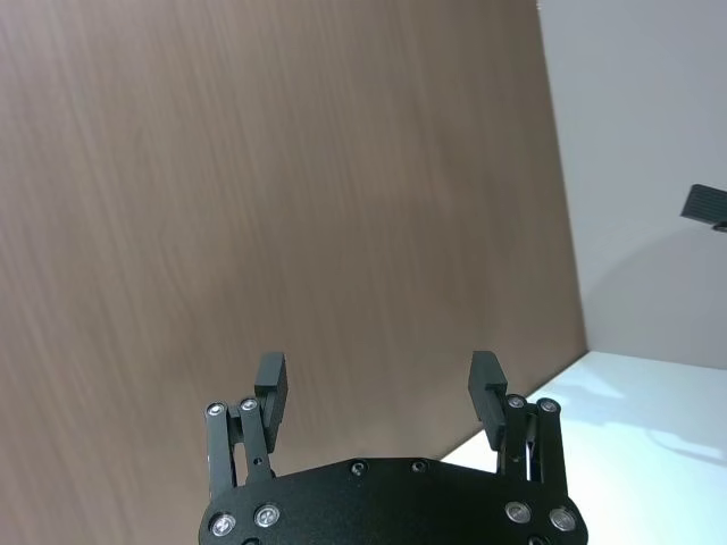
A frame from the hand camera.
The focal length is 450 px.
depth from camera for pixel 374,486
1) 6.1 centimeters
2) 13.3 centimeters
2

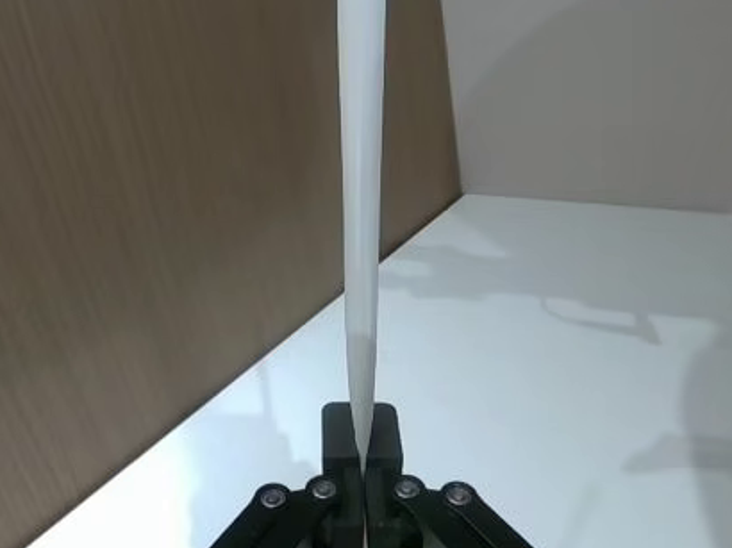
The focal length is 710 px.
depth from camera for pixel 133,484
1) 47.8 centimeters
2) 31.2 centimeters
1

